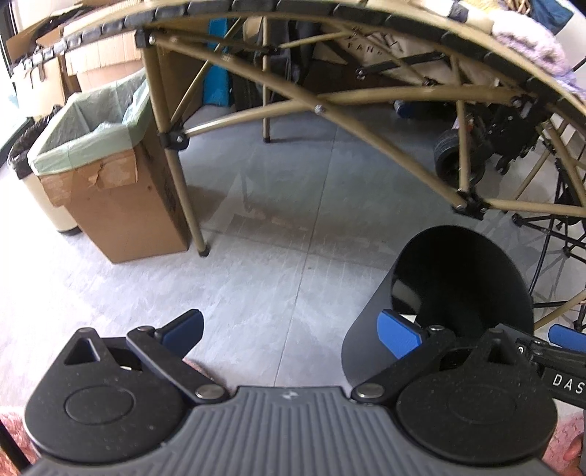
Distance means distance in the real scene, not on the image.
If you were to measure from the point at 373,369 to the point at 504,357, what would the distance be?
0.266 metres

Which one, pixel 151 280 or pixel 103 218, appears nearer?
pixel 103 218

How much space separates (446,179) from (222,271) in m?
0.685

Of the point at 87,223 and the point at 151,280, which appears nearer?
the point at 87,223

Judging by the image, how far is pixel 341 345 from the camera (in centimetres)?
48.7

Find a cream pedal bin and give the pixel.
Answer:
[40,198]

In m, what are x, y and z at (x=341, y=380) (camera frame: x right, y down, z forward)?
(0.091, 0.247, 0.450)

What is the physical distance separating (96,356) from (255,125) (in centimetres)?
89.8

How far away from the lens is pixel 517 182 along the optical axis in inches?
31.87

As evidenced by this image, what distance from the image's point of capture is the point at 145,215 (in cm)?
45.4

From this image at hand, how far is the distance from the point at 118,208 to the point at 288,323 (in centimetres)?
38.2

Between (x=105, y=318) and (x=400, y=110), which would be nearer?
(x=105, y=318)

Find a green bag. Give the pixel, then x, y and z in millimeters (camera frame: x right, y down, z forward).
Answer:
[95,144], at (-277, -140, 291)

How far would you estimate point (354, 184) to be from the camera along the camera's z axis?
0.715 meters

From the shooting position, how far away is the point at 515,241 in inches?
25.42

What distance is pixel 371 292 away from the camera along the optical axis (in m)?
0.549

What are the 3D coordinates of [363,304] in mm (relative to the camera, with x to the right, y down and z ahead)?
(145, 121, 534)

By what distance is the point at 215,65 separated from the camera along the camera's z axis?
30.53 inches

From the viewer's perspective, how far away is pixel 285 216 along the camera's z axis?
0.644 meters
